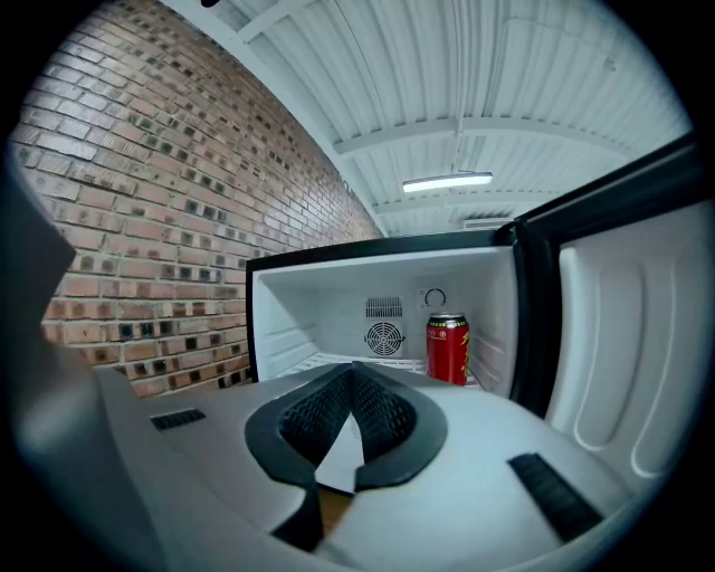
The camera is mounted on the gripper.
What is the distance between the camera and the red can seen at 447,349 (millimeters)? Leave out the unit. 213
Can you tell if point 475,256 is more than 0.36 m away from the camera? nope
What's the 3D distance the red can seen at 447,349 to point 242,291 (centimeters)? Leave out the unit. 74.4
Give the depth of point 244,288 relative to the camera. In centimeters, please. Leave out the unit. 63.7
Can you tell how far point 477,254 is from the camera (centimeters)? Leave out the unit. 16.7
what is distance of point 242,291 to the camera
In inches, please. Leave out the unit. 24.9
